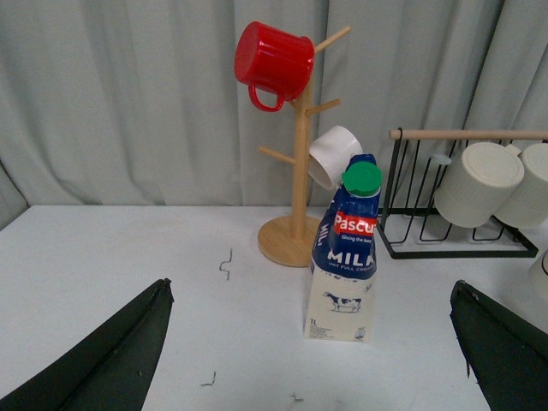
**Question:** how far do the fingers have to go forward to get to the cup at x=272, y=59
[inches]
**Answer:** I'd say 12.4 in.

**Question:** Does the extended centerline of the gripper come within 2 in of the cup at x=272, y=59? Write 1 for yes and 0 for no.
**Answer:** 1

